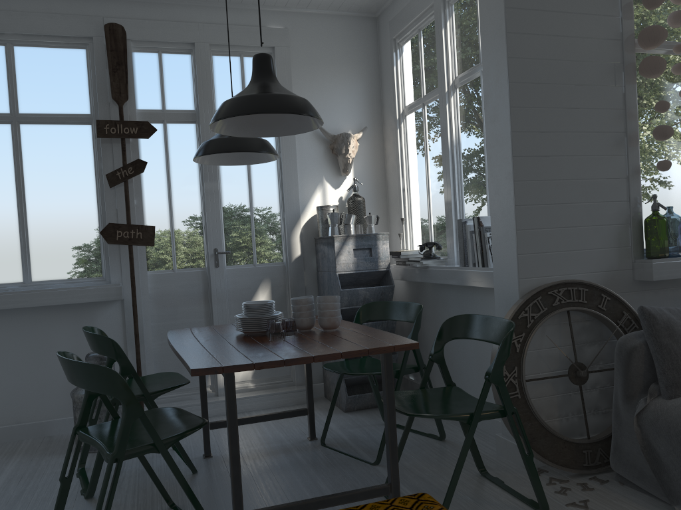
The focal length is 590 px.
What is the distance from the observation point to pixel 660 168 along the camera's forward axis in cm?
378

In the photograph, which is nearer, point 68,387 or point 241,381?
point 68,387

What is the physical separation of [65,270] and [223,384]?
1.67 m

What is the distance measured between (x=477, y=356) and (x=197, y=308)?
2.50 m

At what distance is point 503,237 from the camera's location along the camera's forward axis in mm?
3691

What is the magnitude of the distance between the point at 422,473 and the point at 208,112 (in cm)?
354

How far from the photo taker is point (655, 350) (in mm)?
3182

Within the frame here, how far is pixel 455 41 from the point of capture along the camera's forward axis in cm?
454

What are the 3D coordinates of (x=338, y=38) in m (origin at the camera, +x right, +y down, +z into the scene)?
(-0.02, -2.19, 5.66)

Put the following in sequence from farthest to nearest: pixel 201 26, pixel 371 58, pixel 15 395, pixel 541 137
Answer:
pixel 371 58 > pixel 201 26 > pixel 15 395 > pixel 541 137

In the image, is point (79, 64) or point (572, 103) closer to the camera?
point (572, 103)

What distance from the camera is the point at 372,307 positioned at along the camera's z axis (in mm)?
4521

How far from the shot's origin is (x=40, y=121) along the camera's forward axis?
4.91 metres

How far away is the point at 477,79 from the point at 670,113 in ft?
4.31

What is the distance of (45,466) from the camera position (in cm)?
415

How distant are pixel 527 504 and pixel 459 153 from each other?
102 inches

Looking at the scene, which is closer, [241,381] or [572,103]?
[572,103]

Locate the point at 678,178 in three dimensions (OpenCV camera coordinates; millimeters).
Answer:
(2319, -600, 4043)

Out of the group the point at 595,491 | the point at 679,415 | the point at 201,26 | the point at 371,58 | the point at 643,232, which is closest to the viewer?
the point at 679,415

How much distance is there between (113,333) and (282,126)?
2.56m

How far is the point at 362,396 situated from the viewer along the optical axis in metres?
5.01

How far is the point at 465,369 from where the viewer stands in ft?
15.1

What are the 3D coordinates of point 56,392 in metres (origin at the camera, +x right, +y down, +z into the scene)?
(-2.37, 1.06, 4.92)
